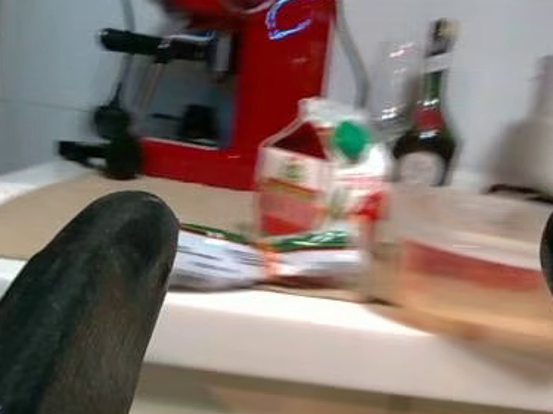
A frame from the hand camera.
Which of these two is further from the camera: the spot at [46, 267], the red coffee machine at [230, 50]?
red coffee machine at [230, 50]
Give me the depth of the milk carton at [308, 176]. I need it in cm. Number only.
39.0
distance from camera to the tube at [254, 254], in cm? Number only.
32.3
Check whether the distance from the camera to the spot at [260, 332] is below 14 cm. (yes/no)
No
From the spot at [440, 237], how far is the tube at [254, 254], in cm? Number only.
9.9
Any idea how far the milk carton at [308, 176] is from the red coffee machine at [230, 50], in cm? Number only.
36.1
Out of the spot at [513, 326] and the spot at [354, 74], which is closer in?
spot at [513, 326]
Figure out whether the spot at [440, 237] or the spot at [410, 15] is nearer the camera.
spot at [440, 237]
